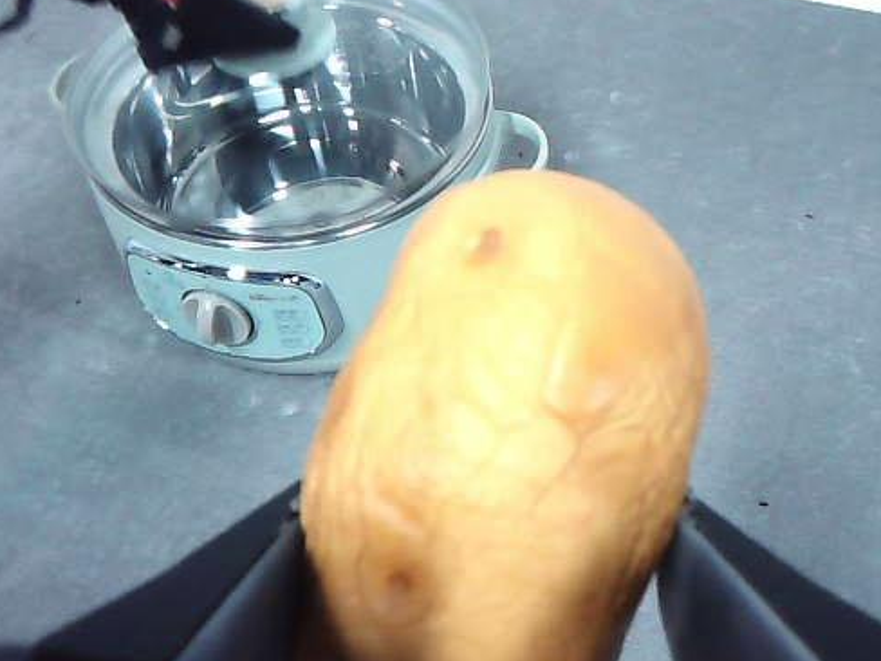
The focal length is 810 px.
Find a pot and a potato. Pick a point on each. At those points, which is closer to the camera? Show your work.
Pot: pixel (273, 185), depth ≈ 58.3 cm
Potato: pixel (499, 465), depth ≈ 9.4 cm
Depths: 9.4 < 58.3
Closer to the camera: potato
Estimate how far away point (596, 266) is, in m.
0.101
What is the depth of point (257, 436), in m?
0.497
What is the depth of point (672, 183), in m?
0.626
